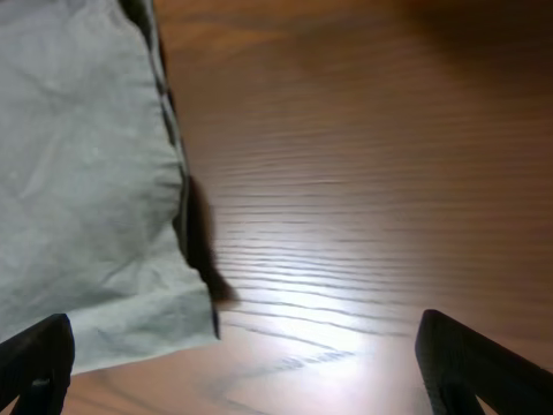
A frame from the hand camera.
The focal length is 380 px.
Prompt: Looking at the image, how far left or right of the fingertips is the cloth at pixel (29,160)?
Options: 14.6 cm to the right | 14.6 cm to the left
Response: 14.6 cm to the left

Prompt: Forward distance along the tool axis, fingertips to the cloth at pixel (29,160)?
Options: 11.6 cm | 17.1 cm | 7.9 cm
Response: 17.1 cm

